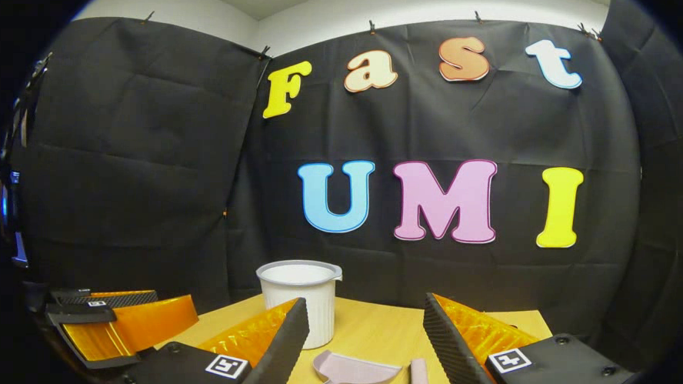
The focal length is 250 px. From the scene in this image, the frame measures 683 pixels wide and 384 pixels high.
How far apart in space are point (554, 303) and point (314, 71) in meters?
1.620

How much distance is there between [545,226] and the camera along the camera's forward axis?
0.618 meters

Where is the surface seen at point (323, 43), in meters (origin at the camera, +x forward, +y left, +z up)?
(1.165, 0.120, 0.961)

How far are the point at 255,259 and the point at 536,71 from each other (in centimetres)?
160.5

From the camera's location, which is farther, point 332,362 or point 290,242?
point 290,242

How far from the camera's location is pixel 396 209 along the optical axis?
2.860 feet

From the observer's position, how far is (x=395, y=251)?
0.870 meters

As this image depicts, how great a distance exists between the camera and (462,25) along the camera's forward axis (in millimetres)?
780

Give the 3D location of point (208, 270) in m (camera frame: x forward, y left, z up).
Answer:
(1.024, 0.663, -0.425)

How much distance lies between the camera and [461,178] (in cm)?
76.4

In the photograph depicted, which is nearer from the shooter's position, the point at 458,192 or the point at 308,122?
the point at 458,192

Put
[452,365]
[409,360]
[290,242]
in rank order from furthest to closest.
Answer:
[290,242]
[409,360]
[452,365]

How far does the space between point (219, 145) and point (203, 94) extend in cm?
32.2

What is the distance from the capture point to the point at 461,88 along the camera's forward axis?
78.2 cm

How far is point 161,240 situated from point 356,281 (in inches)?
35.06

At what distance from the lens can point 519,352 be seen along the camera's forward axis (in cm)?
5.6

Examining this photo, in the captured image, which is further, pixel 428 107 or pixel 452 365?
pixel 428 107

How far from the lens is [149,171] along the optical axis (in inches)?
32.46

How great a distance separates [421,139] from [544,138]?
468 millimetres

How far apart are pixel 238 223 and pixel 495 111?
1264 millimetres

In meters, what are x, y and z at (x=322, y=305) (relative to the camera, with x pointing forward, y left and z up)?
(0.569, 0.053, -0.330)

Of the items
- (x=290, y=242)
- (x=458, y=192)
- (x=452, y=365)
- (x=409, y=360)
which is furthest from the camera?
(x=290, y=242)

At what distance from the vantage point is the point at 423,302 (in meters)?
0.814
